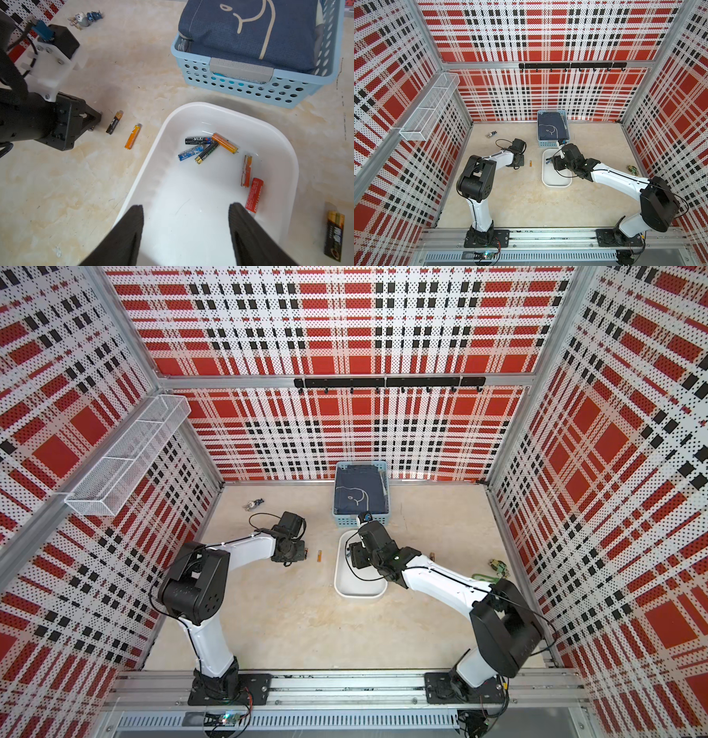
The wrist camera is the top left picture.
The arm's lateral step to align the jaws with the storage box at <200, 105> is 21 millimeters right.
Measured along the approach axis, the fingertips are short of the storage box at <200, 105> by 138 millimeters.
